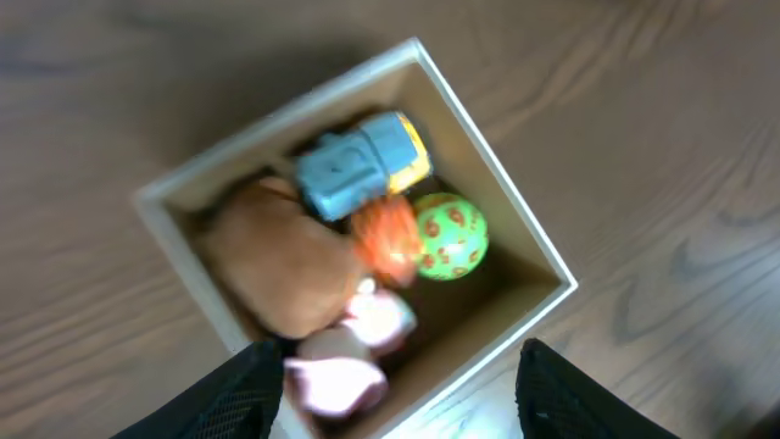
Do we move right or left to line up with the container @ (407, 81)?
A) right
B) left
A
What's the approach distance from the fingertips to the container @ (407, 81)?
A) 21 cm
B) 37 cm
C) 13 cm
A
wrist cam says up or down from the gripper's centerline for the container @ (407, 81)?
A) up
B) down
A
